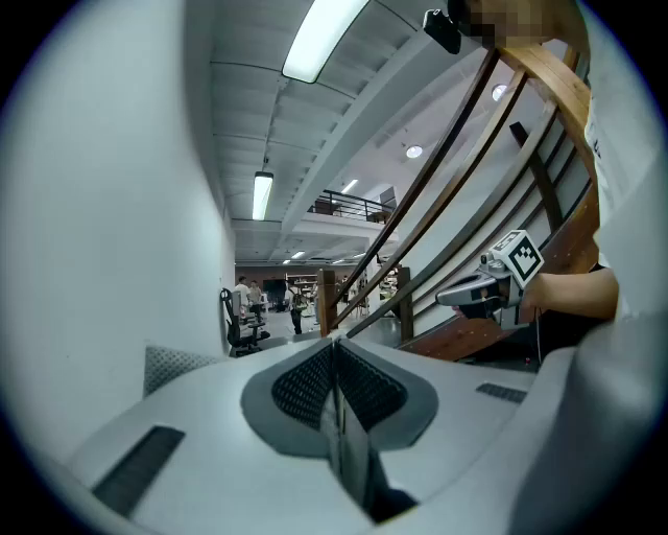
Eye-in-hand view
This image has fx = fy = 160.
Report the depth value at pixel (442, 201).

Around 0.60 meters.

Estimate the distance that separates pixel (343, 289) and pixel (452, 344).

I get 0.92 meters.

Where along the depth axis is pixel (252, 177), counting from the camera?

Its depth is about 1.78 meters.

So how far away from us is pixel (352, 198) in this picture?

Close to 4.54 meters.

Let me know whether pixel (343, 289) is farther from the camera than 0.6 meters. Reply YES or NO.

YES

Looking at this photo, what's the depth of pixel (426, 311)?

The camera is 2.03 meters from pixel (426, 311).

